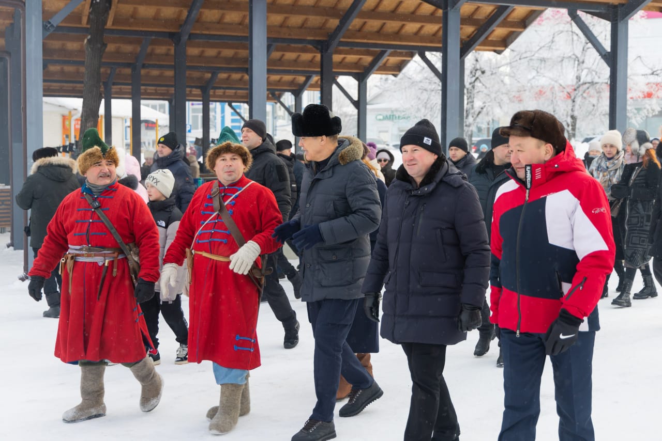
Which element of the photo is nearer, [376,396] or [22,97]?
[376,396]

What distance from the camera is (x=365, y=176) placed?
390cm

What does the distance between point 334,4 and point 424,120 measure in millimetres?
10784

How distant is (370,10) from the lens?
1427 centimetres

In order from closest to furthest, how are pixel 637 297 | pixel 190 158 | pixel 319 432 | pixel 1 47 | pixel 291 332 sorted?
pixel 319 432 < pixel 291 332 < pixel 637 297 < pixel 190 158 < pixel 1 47

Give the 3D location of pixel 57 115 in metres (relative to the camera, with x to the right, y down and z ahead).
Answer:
(-10.09, -3.88, 28.08)

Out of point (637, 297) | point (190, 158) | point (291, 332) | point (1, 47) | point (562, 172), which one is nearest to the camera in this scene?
point (562, 172)

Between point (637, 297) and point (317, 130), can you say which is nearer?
point (317, 130)

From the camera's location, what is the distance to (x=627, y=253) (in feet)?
24.1

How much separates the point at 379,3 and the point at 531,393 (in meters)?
12.1

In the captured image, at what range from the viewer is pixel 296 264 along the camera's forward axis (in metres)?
10.4

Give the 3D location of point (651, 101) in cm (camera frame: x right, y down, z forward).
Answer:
(1474, -546, 3506)

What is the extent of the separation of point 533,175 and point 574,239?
0.93 ft

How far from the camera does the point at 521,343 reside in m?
2.94

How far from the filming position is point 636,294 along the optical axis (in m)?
7.88

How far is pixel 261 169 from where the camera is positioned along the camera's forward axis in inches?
237

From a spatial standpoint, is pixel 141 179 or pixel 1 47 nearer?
pixel 141 179

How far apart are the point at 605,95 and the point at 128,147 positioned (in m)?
25.8

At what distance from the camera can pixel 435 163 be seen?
344 centimetres

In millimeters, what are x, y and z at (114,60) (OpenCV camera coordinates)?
(-4909, -3631, 17281)

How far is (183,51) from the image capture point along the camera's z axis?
14234mm

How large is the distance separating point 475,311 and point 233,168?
1.59 meters

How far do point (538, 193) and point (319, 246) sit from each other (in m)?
1.33
